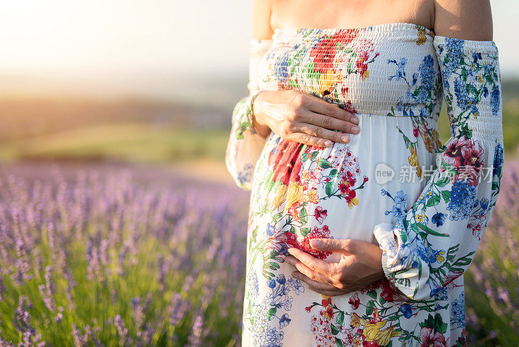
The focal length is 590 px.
**Next: overall length of the smocked bodice. Give it in cm.**
About 30.9 centimeters.

**In this image, is the long sleeve @ (453,178) narrower than 30 centimeters?**
Yes.

**real length of the sleeve cuff @ (385,242), in cm?**
About 8.8 centimeters.

